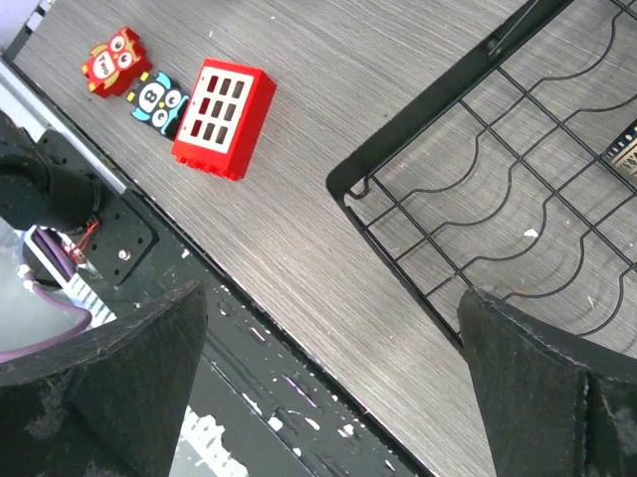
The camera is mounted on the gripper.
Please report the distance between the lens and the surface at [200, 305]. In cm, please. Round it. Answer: ~15 centimeters
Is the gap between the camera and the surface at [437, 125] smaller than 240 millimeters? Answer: no
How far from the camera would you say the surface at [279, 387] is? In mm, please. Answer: ~372 millimeters
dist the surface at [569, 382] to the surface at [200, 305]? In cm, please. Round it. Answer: ~11 centimeters
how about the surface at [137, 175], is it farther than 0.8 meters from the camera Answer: no
